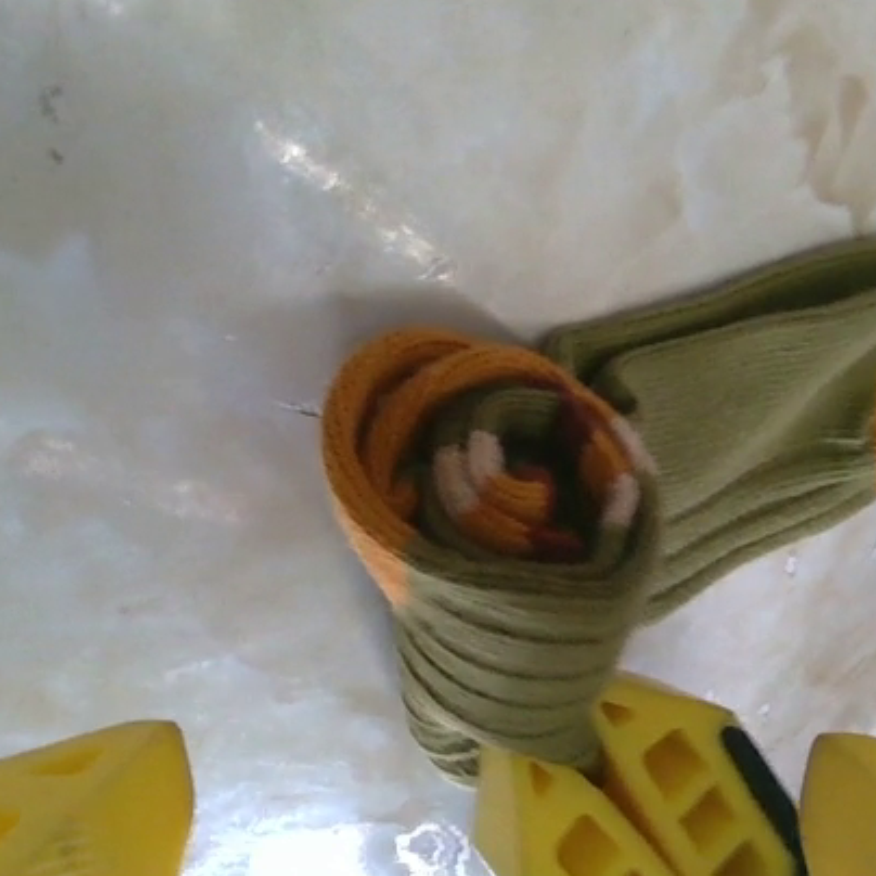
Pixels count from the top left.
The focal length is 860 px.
- Measuring horizontal pixel position from the image's left edge, is the roll near <508, 519> farther from that edge than the olive-green sock near <744, 400>?
= no
- Along the image's horizontal, which way should someone push the olive-green sock near <744, 400> to move it toward the roll near <508, 519>, left or right?
= left
